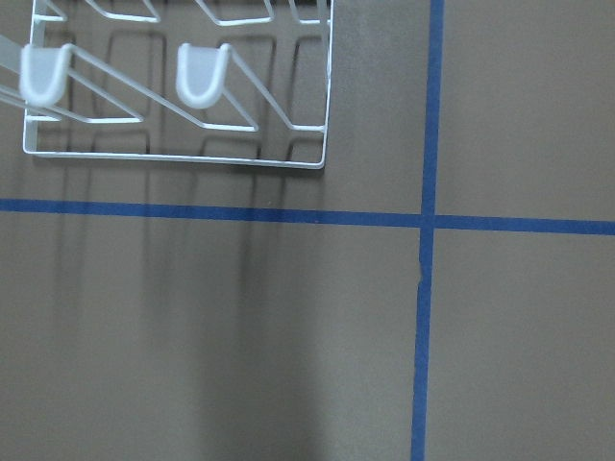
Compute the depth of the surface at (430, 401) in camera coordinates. 324 millimeters
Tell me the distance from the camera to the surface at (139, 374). 338 millimeters
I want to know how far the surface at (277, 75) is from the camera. 336 millimeters
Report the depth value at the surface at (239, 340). 334 millimeters
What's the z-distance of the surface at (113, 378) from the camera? 340 millimeters
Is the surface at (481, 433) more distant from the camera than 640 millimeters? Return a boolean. false
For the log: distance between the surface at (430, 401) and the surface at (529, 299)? 104 millimeters
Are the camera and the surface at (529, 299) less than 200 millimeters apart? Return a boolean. false
